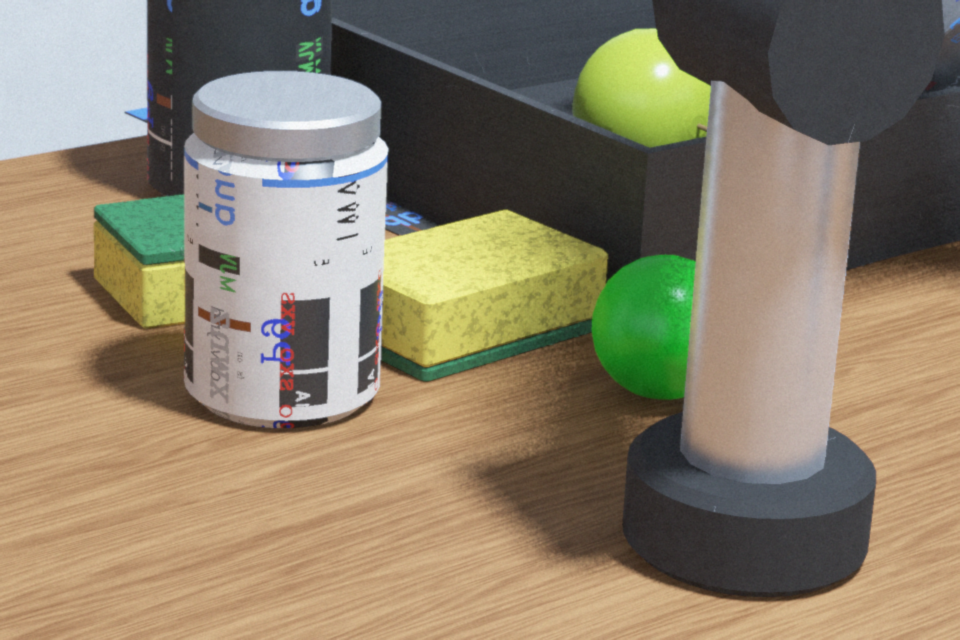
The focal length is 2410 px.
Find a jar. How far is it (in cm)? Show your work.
Location: (284, 248)
Edges: (285, 71), (285, 427)
Size in pixels = 427 - 71 = 356 px
Actual size: about 13.5 cm
Depth = focal length * actual size / size in pixels = 2410 * 13.5 / 356 = 91.4 cm
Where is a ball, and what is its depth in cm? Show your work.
Location: (647, 325)
Edges: (635, 393), (646, 257)
Size in pixels = sqrt((646 - 635)^2 + (393 - 257)^2) = 136 px
Actual size: about 5.3 cm
Depth = focal length * actual size / size in pixels = 2410 * 5.3 / 136 = 93.9 cm
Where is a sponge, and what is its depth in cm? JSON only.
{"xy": [484, 293], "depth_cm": 96.0}
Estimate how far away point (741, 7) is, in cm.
73.8
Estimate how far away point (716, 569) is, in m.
0.80
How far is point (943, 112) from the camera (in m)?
1.10
